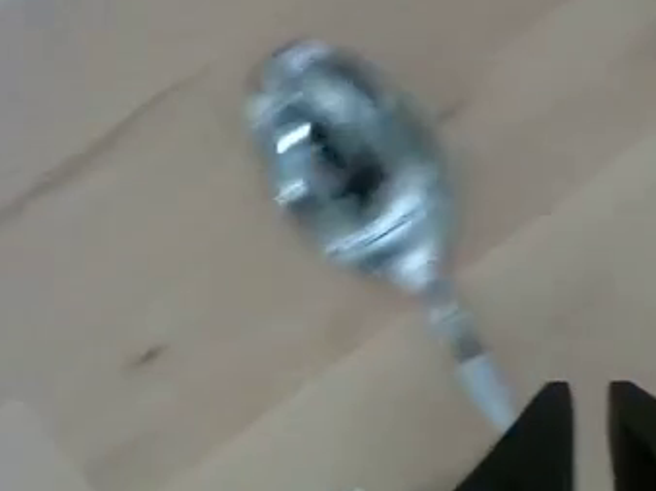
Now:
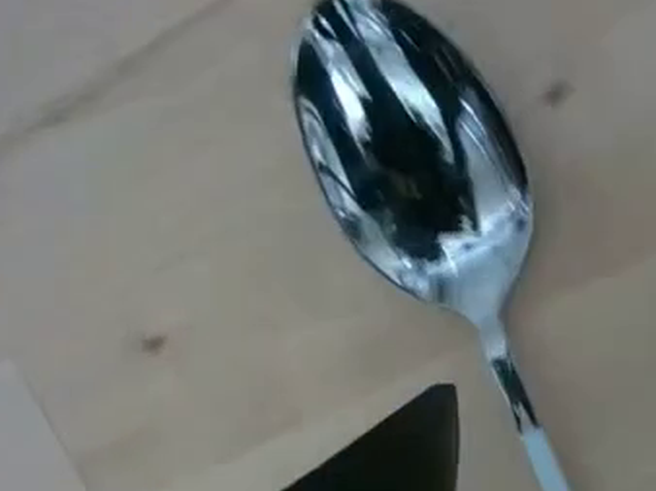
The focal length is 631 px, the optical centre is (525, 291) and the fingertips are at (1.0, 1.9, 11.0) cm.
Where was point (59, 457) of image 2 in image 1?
[62, 474]
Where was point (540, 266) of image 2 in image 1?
[462, 237]
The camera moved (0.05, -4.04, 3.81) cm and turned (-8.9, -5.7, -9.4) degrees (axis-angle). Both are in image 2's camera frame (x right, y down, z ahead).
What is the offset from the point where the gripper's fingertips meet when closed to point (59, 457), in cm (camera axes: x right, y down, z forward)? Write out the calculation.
Match in image 1: (62, 474)
Lens distortion: small
Corrected for the turn = (62, 474) rotated by (8.9, 5.7, 9.4) degrees = (147, 298)
Shift in y = 298 - 457 = -159 px
Pixels from centre = 298 - 291 = 7 px
Depth = (focal length × move down - pixels from centre × move ahead) / shift = (631 × (-4.04) - 7 × 3.81) / (-159) = (-2549.24 - 26.67) / (-159) = -2575.91 / (-159) = 16.2 cm
Right of the camera = (x - centre x) × depth / focal length = (59 - 525) × 16.2 / 631 = -12.0 cm
Down from the camera = (y - centre y) × depth / focal length = (457 - 291) × 16.2 / 631 = 4.3 cm
Offset = (right, down, depth) - fingertips = (-12.0, 4.3, 16.2) - (1.0, 1.9, 11.0) = (-13.0, 2.4, 5.2) cm
Is that point where the fingertips would close? no
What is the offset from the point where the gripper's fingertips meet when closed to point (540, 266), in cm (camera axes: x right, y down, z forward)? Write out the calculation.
Match in image 1: (462, 237)
Lens distortion: small
Corrected for the turn = (462, 237) rotated by (8.9, 5.7, 9.4) degrees = (542, 132)
Shift in y = 132 - 266 = -134 px
Pixels from centre = 132 - 291 = -159 px
Depth = (focal length × move down - pixels from centre × move ahead) / shift = (631 × (-4.04) - (-159) × 3.81) / (-134) = (-2549.24 - (-605.79)) / (-134) = -1943.45 / (-134) = 14.5 cm
Right of the camera = (x - centre x) × depth / focal length = (540 - 525) × 14.5 / 631 = 0.3 cm
Down from the camera = (y - centre y) × depth / focal length = (266 - 291) × 14.5 / 631 = -0.6 cm
Offset = (right, down, depth) - fingertips = (0.3, -0.6, 14.5) - (1.0, 1.9, 11.0) = (-0.7, -2.5, 3.5) cm
Is that point where the fingertips would close? no
